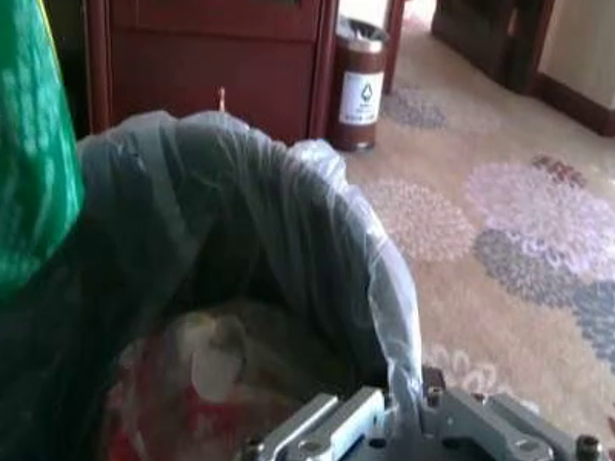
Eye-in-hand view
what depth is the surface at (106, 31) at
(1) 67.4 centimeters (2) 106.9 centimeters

2

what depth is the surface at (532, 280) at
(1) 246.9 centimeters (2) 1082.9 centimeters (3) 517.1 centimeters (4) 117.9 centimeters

4

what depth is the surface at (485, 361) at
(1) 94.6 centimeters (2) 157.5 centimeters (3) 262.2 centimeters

1

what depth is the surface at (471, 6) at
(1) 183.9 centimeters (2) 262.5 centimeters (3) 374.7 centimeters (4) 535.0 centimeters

2

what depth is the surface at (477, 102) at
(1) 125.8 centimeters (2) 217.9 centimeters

2

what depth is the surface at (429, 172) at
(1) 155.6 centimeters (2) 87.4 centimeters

1

